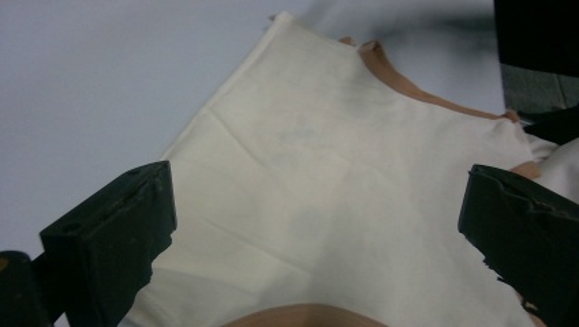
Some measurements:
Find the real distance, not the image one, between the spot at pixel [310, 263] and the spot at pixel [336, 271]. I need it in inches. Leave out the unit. 0.6
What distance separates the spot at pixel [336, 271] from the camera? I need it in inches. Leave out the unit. 6.4
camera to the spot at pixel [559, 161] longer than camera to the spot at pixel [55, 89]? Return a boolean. true
